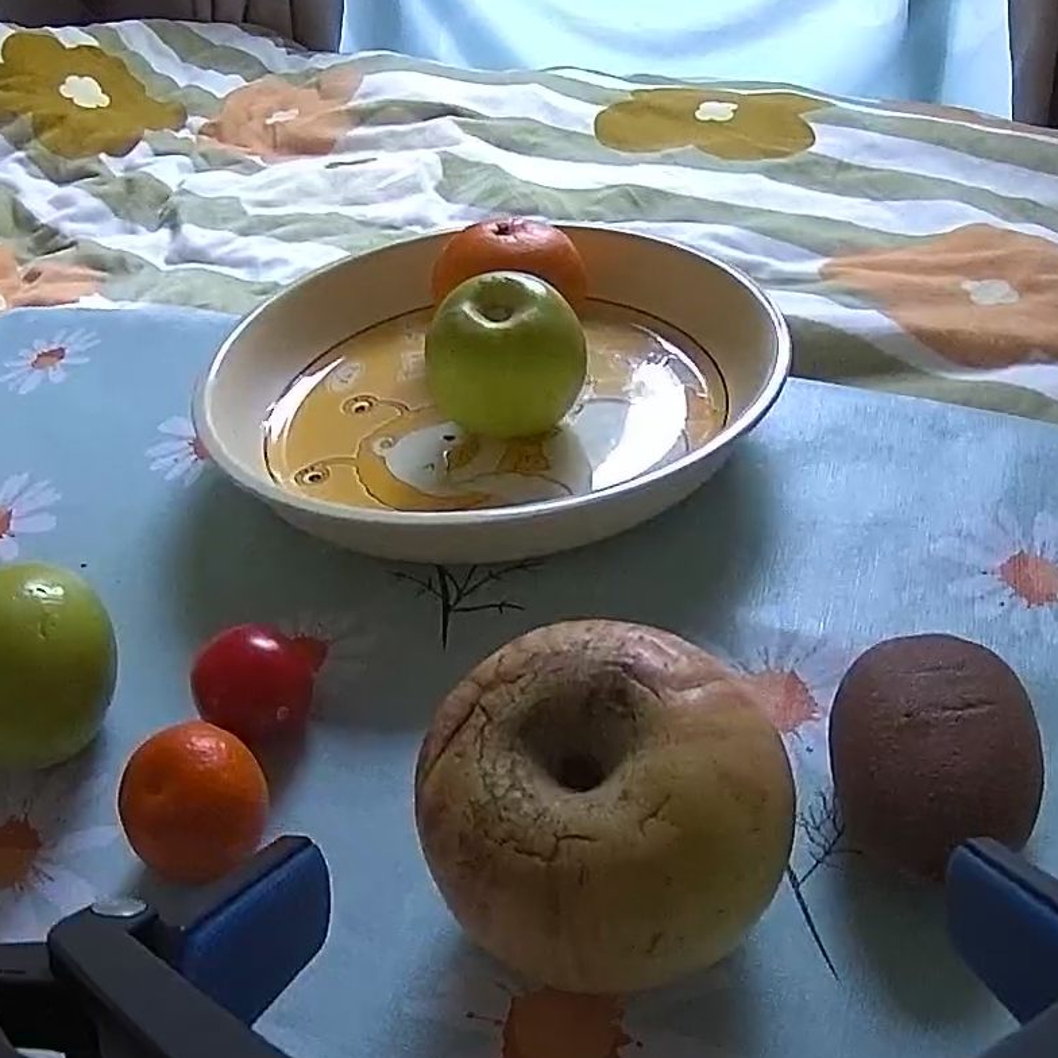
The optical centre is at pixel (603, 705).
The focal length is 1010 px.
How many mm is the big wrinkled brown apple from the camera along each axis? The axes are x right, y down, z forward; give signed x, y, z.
(-5, 30, 177)
